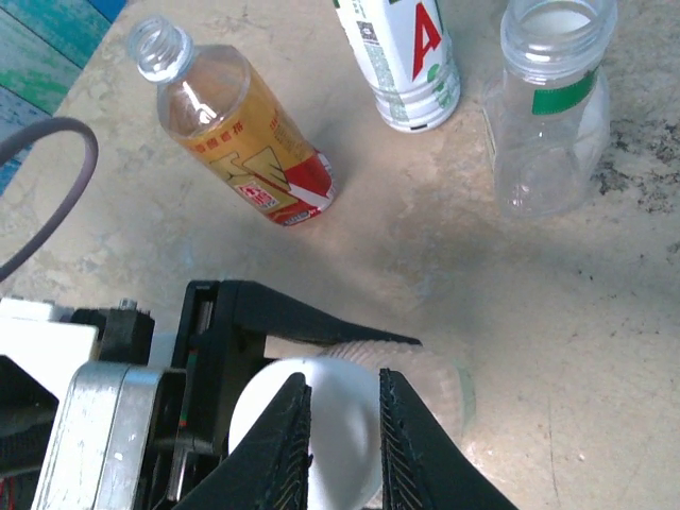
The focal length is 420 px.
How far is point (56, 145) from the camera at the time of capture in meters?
0.516

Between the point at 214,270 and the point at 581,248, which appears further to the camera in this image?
the point at 214,270

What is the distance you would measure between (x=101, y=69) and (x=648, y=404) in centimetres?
64.9

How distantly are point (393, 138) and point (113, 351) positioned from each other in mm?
280

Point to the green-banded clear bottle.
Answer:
[553,106]

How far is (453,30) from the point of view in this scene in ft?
1.169

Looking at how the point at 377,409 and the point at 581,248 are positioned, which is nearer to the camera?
the point at 377,409

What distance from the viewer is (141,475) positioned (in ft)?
0.346

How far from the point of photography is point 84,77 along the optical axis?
0.536 meters

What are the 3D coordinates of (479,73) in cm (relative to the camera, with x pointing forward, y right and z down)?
(33.6, 11.3, -14.5)

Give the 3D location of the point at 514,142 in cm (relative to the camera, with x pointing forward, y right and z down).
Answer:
(21.3, 9.0, -5.6)

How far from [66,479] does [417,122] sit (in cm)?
29.6

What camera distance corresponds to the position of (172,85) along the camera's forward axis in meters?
0.217

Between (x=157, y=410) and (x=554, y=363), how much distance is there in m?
0.238

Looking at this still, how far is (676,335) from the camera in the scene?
242mm

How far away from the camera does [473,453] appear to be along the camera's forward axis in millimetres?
262

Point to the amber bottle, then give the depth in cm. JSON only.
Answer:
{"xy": [239, 133], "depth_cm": 24.0}

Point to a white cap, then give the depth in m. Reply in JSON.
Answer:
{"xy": [343, 425], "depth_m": 0.099}

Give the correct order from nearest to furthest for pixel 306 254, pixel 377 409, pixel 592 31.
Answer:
pixel 377 409
pixel 592 31
pixel 306 254

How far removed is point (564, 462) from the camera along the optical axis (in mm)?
244
